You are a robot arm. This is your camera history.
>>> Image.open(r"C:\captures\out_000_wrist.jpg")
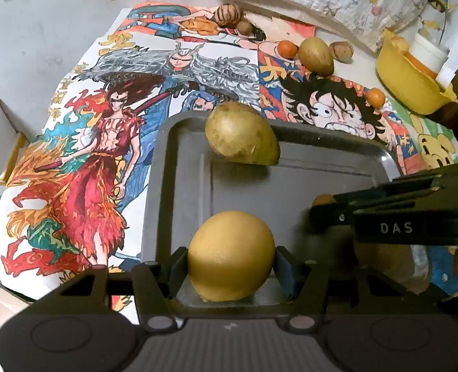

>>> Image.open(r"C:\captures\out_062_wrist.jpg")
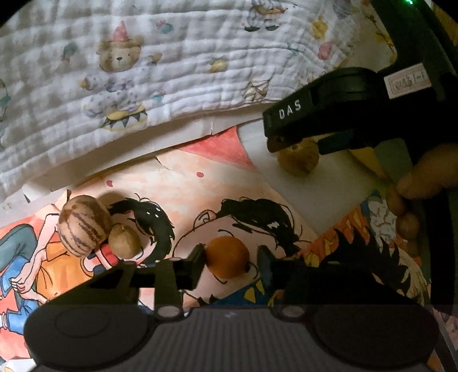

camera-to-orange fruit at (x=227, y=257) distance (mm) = 150
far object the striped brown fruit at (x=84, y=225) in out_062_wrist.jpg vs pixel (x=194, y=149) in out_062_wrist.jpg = pixel (x=194, y=149) in out_062_wrist.jpg
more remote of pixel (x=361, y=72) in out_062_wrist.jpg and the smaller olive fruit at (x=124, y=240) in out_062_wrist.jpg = smaller olive fruit at (x=124, y=240) in out_062_wrist.jpg
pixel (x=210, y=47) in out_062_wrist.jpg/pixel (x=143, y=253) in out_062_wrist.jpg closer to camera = pixel (x=210, y=47) in out_062_wrist.jpg
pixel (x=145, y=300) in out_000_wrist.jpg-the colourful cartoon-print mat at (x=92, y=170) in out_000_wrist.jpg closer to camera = pixel (x=145, y=300) in out_000_wrist.jpg
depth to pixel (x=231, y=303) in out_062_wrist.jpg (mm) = 150
